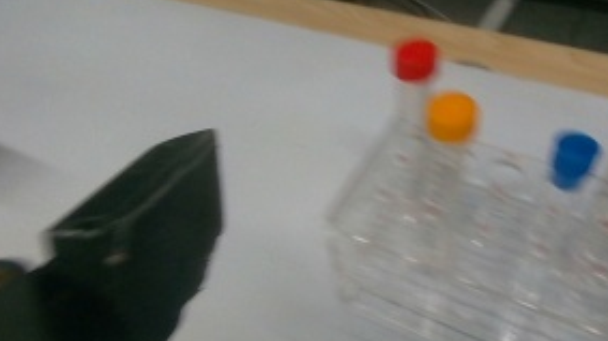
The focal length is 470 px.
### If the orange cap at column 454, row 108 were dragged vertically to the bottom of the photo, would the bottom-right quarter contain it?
Yes

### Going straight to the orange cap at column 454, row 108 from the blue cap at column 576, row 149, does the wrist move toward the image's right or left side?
Left

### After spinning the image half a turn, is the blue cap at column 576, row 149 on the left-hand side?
Yes

